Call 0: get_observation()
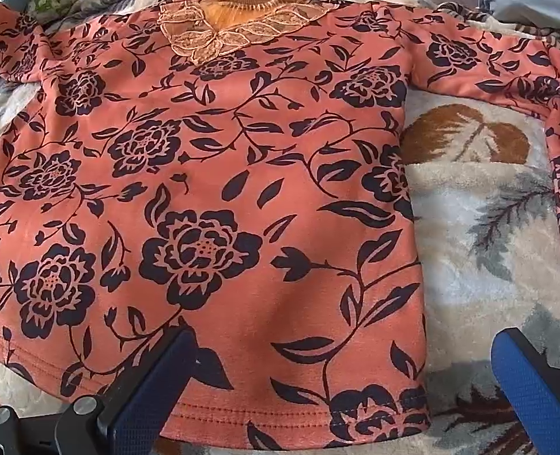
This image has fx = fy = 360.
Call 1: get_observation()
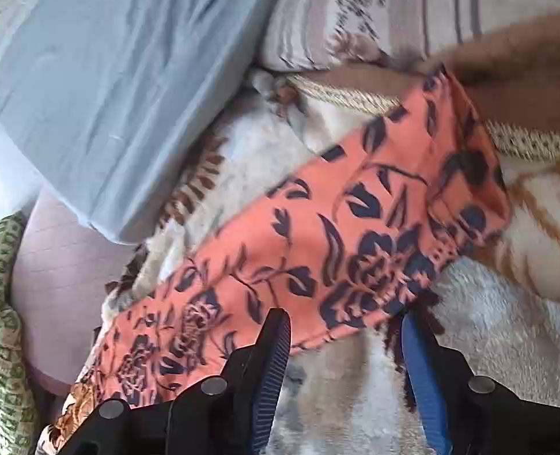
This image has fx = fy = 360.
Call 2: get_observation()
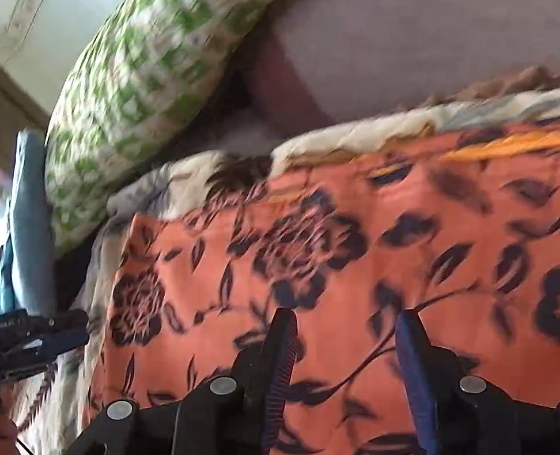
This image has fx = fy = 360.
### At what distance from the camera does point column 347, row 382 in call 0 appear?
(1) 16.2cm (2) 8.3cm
(1)

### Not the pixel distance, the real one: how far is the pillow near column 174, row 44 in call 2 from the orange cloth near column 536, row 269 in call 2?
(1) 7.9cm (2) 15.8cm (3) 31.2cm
(3)

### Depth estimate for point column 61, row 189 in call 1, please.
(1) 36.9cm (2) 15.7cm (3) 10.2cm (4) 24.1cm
(1)

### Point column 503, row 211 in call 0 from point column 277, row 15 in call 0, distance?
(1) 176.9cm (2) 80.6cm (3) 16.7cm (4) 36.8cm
(4)

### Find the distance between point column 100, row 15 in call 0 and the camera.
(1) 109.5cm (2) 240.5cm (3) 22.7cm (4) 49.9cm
(4)

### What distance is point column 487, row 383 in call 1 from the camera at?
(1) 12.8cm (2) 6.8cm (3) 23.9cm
(2)

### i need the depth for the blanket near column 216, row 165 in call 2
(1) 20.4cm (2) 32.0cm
(2)

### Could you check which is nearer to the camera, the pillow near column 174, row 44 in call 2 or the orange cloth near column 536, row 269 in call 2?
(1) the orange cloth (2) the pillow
(1)

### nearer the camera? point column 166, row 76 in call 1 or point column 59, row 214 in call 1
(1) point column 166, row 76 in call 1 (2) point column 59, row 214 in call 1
(1)

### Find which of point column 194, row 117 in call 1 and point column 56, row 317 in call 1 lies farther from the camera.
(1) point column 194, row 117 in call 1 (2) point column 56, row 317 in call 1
(2)

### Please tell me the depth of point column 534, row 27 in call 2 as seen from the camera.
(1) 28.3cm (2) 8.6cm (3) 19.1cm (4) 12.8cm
(3)

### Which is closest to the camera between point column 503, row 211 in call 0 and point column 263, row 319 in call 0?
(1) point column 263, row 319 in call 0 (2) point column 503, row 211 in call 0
(1)

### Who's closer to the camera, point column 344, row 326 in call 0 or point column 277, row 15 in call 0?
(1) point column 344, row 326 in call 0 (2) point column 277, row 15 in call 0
(1)

